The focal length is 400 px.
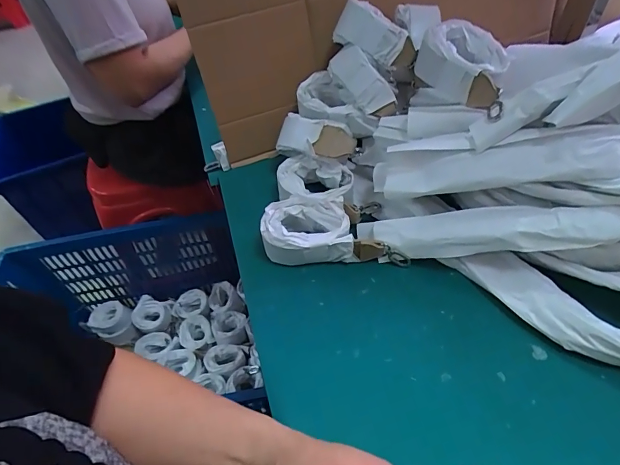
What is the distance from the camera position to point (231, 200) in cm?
61.7

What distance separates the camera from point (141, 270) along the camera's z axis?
1156 millimetres

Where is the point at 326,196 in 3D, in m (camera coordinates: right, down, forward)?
(0.021, -0.047, 0.512)

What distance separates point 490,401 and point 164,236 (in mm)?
891

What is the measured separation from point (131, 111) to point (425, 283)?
0.719 meters

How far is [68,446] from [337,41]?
51.9cm

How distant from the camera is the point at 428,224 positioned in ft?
1.511

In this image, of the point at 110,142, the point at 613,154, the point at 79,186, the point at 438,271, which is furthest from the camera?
the point at 79,186

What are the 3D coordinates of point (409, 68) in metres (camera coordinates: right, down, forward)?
(0.132, -0.216, 0.524)

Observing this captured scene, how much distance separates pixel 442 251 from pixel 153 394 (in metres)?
0.324

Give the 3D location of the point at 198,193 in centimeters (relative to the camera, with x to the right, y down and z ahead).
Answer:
(-29.2, -10.2, 103.9)

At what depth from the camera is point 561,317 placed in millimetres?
396

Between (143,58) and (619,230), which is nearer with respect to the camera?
(619,230)

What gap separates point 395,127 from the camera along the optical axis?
0.499m

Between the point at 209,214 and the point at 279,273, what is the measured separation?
1.906 feet

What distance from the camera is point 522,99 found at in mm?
414

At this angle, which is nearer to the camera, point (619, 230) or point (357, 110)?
point (619, 230)

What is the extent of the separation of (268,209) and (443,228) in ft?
0.675

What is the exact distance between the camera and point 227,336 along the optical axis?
3.663ft

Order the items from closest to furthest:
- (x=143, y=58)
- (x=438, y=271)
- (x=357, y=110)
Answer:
1. (x=438, y=271)
2. (x=357, y=110)
3. (x=143, y=58)

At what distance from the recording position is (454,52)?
17.54 inches

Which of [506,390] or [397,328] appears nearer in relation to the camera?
[506,390]

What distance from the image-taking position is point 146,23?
104.3 cm
